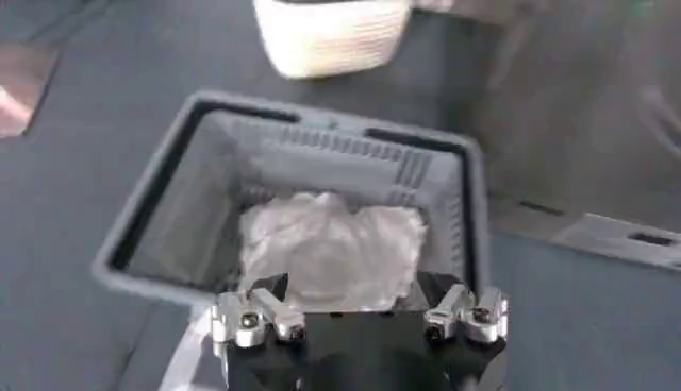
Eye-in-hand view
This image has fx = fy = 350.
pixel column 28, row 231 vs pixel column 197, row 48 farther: pixel column 197, row 48
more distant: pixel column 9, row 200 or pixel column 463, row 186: pixel column 9, row 200
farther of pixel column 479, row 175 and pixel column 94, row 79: pixel column 94, row 79
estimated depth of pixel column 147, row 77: 79.5 cm
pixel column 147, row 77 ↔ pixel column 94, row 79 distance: 11.2 cm
